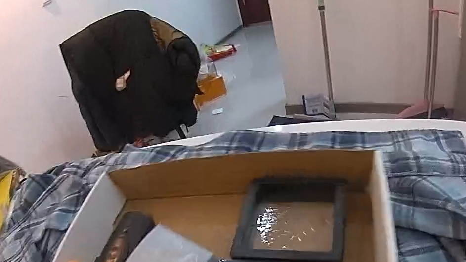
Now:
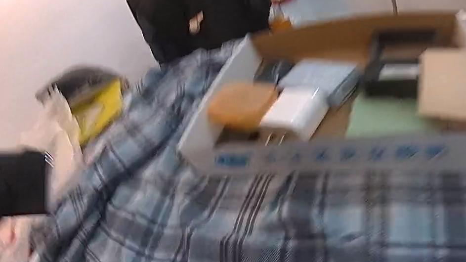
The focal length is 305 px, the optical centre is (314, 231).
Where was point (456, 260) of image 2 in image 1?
out of view
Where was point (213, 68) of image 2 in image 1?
[83, 194]
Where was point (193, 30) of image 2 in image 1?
[119, 89]
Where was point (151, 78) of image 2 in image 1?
[32, 187]
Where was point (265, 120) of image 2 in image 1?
out of view
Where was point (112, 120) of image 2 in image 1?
out of view
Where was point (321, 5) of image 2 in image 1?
[258, 63]
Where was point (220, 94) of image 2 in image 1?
out of view
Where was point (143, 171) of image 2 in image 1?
out of view
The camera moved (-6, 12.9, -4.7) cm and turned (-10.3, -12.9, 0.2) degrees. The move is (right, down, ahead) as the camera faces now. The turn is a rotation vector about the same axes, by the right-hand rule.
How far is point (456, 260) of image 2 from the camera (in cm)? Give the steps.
Same point in image 1: out of view, so can't triangulate
Depth by eye ≈ 16.2 cm
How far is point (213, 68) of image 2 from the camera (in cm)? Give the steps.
Same point in image 1: (83, 194)
Lens distortion: too large to triangulate
Depth by eye ≈ 35.6 cm
